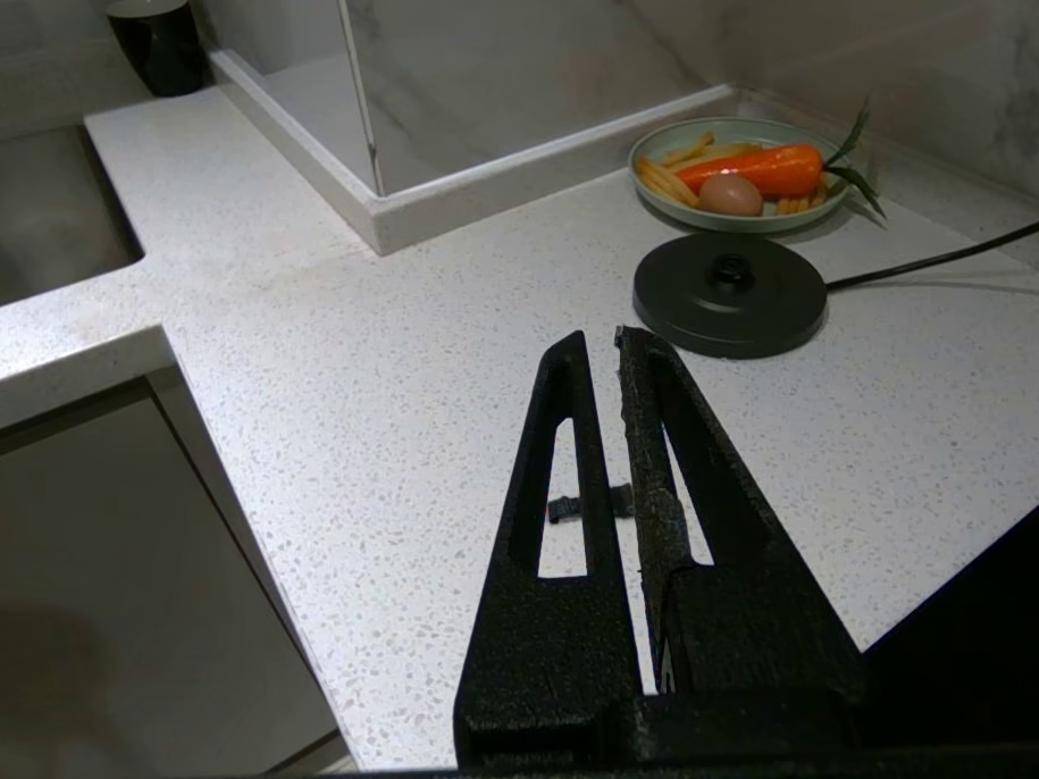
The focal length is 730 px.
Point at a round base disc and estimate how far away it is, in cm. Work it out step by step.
Location: (728, 292)
Edge pixels: (633, 290), (826, 301)
Size in pixels = √((826 - 633)² + (301 - 290)²) = 193 px
Real size ≈ 14.0 cm
Distance = focal length · real size / size in pixels = 730 · 14.0 / 193 = 53.0 cm
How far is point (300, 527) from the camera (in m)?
0.420
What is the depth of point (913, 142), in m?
0.642
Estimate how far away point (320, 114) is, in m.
0.650
